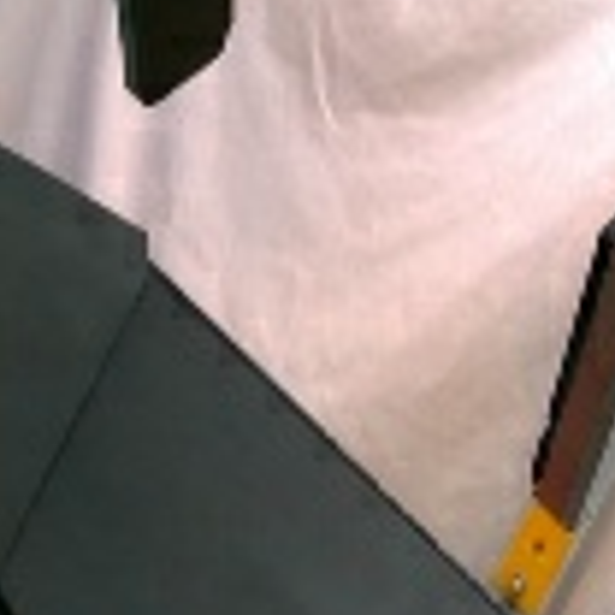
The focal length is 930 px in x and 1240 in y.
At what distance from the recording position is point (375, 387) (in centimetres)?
67.1

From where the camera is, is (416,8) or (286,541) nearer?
(286,541)

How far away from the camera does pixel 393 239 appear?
71.4cm

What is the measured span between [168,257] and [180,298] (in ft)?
0.526

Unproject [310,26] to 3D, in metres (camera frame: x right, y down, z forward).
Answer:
(0.002, -0.177, 0.806)

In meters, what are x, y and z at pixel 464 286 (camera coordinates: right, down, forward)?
(0.110, -0.010, 0.657)

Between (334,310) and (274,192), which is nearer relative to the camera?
(334,310)

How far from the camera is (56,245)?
1.963 feet

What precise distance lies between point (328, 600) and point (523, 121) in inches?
12.68

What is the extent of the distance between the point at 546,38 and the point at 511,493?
26.0 centimetres

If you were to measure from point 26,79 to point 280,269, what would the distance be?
342mm

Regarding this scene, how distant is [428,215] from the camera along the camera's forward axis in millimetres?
704

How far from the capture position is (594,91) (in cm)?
65.8

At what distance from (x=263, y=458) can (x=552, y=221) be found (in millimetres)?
233

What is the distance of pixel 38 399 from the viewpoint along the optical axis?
0.562 meters

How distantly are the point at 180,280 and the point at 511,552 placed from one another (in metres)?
0.353

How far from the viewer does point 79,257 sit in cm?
61.7

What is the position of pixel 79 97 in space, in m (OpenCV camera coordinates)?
(-0.217, -0.148, 0.894)

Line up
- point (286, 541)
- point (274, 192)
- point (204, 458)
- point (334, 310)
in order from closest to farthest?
point (286, 541), point (204, 458), point (334, 310), point (274, 192)

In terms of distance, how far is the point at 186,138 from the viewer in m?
0.841

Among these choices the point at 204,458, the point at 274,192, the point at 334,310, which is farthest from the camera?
the point at 274,192

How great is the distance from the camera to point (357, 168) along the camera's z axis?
29.69 inches

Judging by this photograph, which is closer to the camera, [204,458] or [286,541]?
[286,541]
